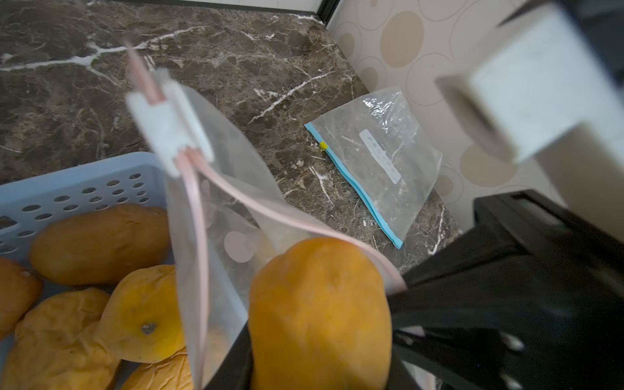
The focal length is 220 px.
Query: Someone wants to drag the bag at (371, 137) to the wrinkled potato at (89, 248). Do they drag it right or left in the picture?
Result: left
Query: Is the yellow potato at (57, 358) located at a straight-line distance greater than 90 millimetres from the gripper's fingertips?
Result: yep
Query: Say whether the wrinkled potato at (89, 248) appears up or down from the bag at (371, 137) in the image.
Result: down
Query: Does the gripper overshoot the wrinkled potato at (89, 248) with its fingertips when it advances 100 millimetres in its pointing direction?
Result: yep
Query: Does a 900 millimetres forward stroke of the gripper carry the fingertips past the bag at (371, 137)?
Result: yep
